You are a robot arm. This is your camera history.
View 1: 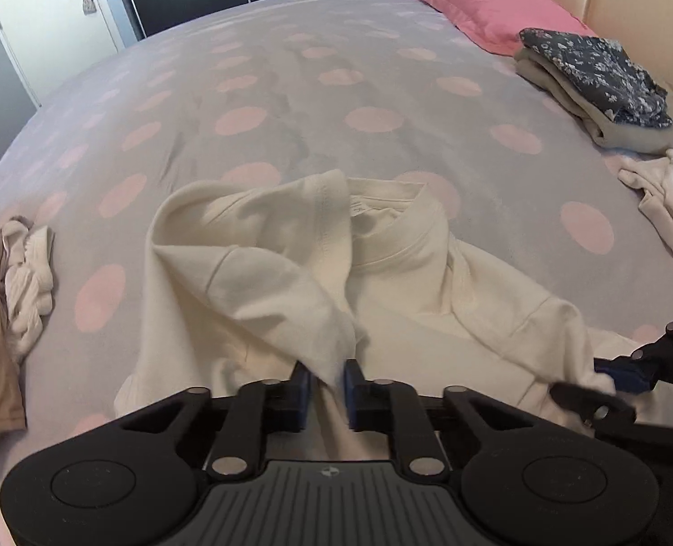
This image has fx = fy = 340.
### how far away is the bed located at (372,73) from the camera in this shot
48.4 centimetres.

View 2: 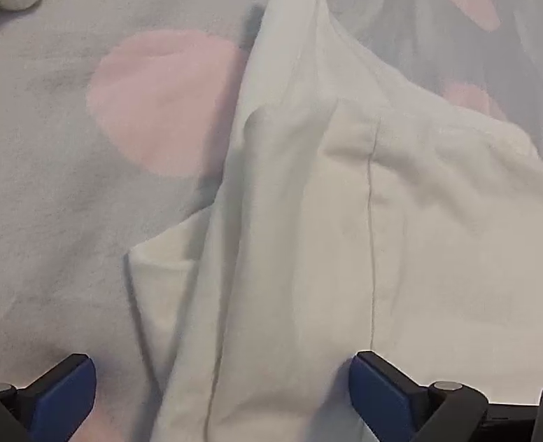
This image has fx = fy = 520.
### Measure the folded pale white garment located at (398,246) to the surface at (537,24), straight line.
They're about 40.2 centimetres apart.

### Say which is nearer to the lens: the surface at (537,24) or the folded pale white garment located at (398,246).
That would be the folded pale white garment located at (398,246).

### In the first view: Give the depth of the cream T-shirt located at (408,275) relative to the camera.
I'd say 19.9 centimetres.

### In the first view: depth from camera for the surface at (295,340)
It's about 13.8 centimetres away.

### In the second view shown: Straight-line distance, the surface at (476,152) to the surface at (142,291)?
Approximately 16.4 centimetres.

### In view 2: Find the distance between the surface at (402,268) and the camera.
About 18.7 centimetres.

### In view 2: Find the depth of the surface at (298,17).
20.4 centimetres from the camera.

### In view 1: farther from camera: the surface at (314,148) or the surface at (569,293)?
That's the surface at (314,148).

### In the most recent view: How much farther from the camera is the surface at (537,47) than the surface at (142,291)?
My estimate is 26.1 centimetres.

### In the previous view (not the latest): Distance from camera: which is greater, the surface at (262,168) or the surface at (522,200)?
That would be the surface at (262,168).

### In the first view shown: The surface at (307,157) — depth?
Looks like 35.3 centimetres.

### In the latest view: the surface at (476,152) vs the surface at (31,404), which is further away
The surface at (476,152), by depth.

